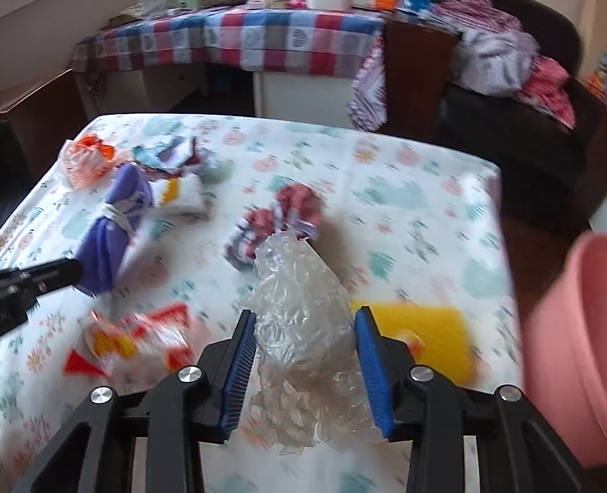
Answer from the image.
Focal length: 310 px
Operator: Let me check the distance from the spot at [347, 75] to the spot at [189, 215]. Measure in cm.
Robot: Roughly 77.7cm in a straight line.
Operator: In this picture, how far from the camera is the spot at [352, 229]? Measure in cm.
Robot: 23.5cm, roughly.
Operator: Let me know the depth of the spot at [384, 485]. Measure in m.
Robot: I'd estimate 0.121m.
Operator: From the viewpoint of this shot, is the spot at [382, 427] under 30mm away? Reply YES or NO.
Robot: NO
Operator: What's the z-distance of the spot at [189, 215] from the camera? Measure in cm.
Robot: Its depth is about 24.1cm.
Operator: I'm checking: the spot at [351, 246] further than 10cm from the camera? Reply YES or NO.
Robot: YES
